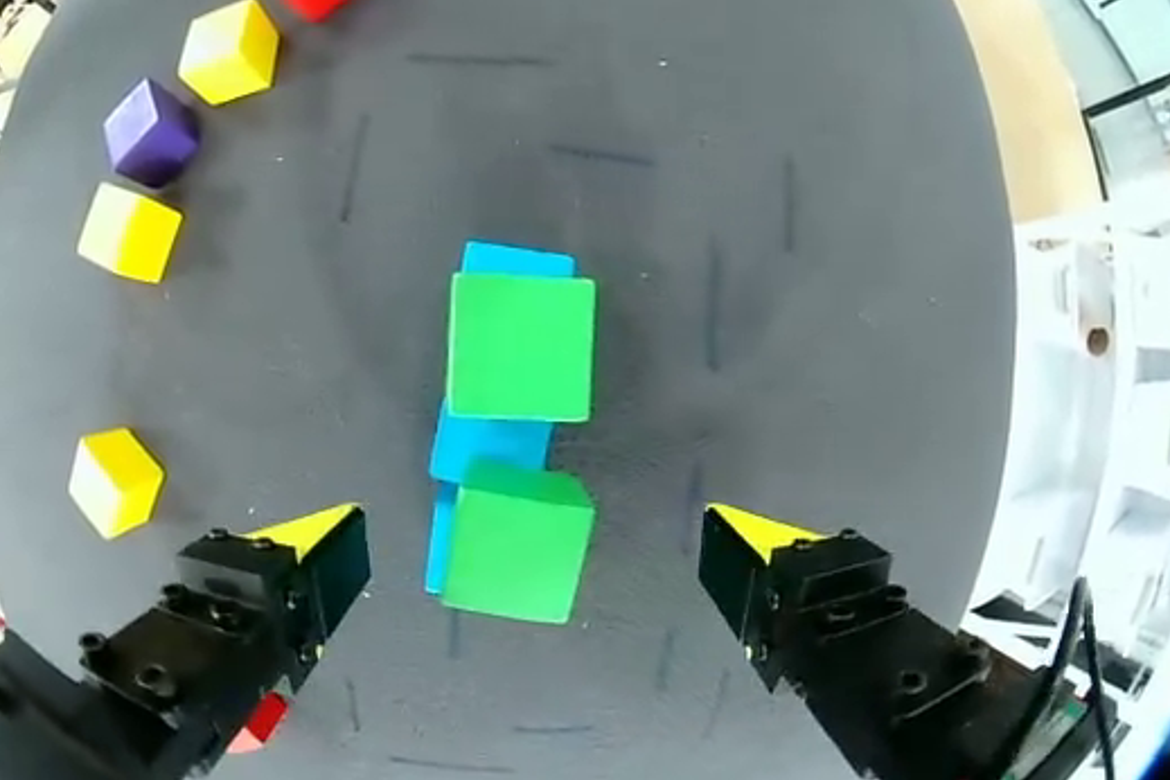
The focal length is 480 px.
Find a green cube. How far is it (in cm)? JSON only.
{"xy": [519, 366], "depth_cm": 9.7}
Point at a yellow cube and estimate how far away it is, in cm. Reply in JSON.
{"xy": [228, 57], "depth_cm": 12.0}
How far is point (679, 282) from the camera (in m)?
0.159
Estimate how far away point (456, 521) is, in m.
0.096
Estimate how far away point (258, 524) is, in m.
0.147
